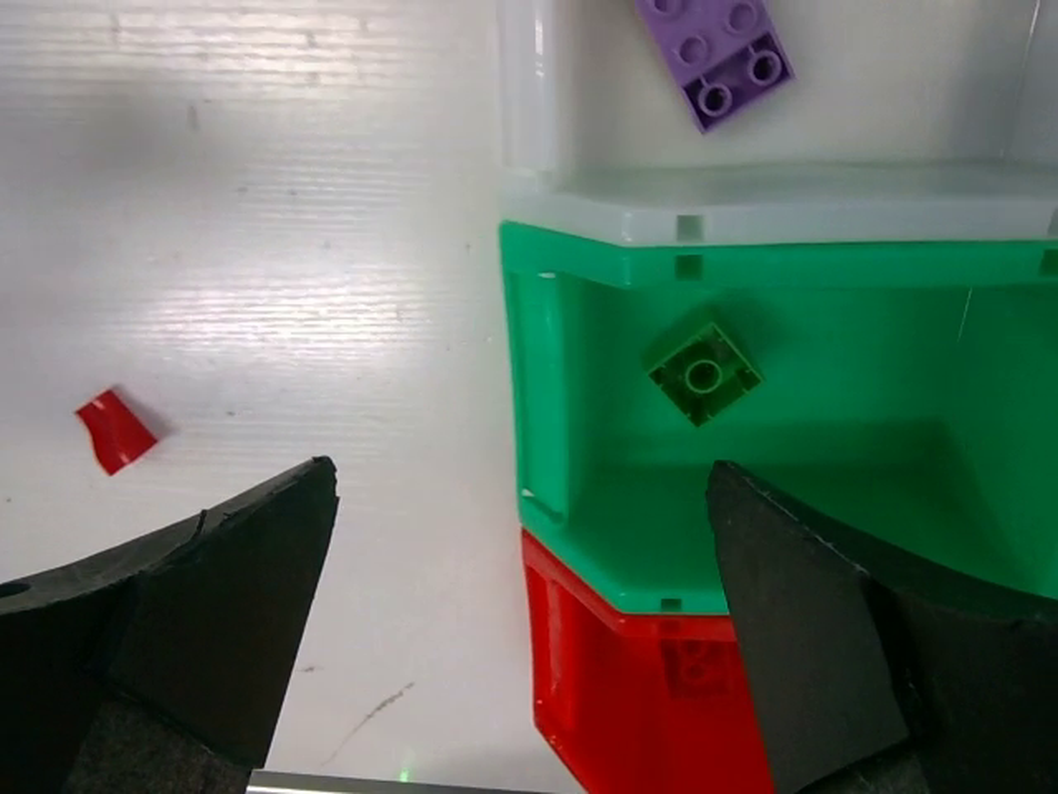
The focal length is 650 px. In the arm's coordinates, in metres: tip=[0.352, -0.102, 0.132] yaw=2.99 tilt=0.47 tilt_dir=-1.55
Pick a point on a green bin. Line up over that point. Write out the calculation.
Green bin: at (546, 416)
Where the gripper would land: (547, 359)
Error right in the picture ≈ -0.002 m
Error up in the picture ≈ -0.023 m
Picture right, in the arm's axes = (cos(yaw), sin(yaw)) = (cos(2.99), sin(2.99)) = (-0.989, 0.151)
Picture up, in the arm's axes = (-sin(yaw), cos(yaw)) = (-0.151, -0.989)
Move = error right * picture right + error up * picture up = -0.002 * (-0.989, 0.151) + (-0.023) * (-0.151, -0.989) = (0.005, 0.022) m
New position = tip + move = (0.352, -0.102) + (0.005, 0.022) = (0.357, -0.080) m
Distance to move = sqrt(0.005^2 + 0.022^2) = 0.023 m
Already lined up (within 0.02 m)? 0.023 >= 0.02, so no
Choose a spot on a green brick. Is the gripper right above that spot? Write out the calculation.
Green brick: at (706, 374)
Where the gripper would land: (547, 359)
Error right in the picture ≈ 0.056 m
Error up in the picture ≈ -0.013 m
Picture right, in the arm's axes = (cos(yaw), sin(yaw)) = (cos(2.99), sin(2.99)) = (-0.989, 0.151)
Picture up, in the arm's axes = (-sin(yaw), cos(yaw)) = (-0.151, -0.989)
Move = error right * picture right + error up * picture up = 0.056 * (-0.989, 0.151) + (-0.013) * (-0.151, -0.989) = (-0.053, 0.021) m
New position = tip + move = (0.352, -0.102) + (-0.053, 0.021) = (0.299, -0.081) m
Distance to move = sqrt((-0.053)^2 + 0.021^2) = 0.057 m
Lined up (within 0.02 m)? 0.057 >= 0.02, so no
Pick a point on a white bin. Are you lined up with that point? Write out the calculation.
White bin: at (526, 100)
Where the gripper would land: (547, 359)
Error right in the picture ≈ -0.007 m
Error up in the picture ≈ 0.079 m
Picture right, in the arm's axes = (cos(yaw), sin(yaw)) = (cos(2.99), sin(2.99)) = (-0.989, 0.151)
Picture up, in the arm's axes = (-sin(yaw), cos(yaw)) = (-0.151, -0.989)
Move = error right * picture right + error up * picture up = -0.007 * (-0.989, 0.151) + 0.079 * (-0.151, -0.989) = (-0.005, -0.079) m
New position = tip + move = (0.352, -0.102) + (-0.005, -0.079) = (0.347, -0.181) m
Distance to move = sqrt((-0.005)^2 + (-0.079)^2) = 0.079 m
Lined up (within 0.02 m)? 0.079 >= 0.02, so no
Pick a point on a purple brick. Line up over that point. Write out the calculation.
Purple brick: at (714, 50)
Where the gripper would land: (547, 359)
Error right in the picture ≈ 0.048 m
Error up in the picture ≈ 0.093 m
Picture right, in the arm's axes = (cos(yaw), sin(yaw)) = (cos(2.99), sin(2.99)) = (-0.989, 0.151)
Picture up, in the arm's axes = (-sin(yaw), cos(yaw)) = (-0.151, -0.989)
Move = error right * picture right + error up * picture up = 0.048 * (-0.989, 0.151) + 0.093 * (-0.151, -0.989) = (-0.062, -0.085) m
New position = tip + move = (0.352, -0.102) + (-0.062, -0.085) = (0.290, -0.187) m
Distance to move = sqrt((-0.062)^2 + (-0.085)^2) = 0.105 m
Already lined up (within 0.02 m)? 0.105 >= 0.02, so no
